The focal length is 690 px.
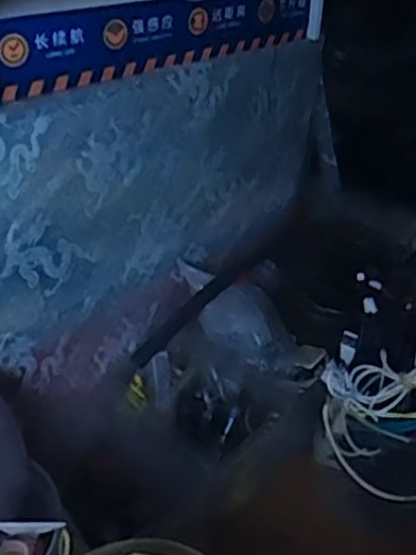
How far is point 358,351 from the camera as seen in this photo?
52.4 cm

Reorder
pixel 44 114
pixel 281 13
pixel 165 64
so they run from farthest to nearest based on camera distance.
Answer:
pixel 281 13
pixel 165 64
pixel 44 114

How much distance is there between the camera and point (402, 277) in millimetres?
614

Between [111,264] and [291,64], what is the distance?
0.790ft

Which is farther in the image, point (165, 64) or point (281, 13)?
point (281, 13)

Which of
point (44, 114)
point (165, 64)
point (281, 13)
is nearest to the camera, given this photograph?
point (44, 114)

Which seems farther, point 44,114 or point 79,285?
point 79,285

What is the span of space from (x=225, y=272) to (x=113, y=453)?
18.6 cm

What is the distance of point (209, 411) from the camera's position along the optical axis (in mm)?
607

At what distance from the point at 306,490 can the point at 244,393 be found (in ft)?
0.356

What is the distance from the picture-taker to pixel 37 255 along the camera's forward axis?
49.3 centimetres

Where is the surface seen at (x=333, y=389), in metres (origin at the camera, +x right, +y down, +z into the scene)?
(0.095, 0.084, 0.512)

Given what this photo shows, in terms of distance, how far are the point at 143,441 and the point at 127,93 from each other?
26.9 centimetres

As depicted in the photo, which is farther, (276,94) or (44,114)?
(276,94)

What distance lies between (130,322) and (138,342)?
0.077 feet

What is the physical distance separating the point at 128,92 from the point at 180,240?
14.7 centimetres

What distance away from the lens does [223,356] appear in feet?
2.047

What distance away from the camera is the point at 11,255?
1.561ft

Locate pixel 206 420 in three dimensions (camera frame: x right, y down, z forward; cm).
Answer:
(0.0, 12.4, 60.3)

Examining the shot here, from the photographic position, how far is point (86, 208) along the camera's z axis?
1.663 feet

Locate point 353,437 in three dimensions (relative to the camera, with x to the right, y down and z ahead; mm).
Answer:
(114, 125, 530)

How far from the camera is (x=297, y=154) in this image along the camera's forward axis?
66.6cm

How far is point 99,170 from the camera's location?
19.69 inches
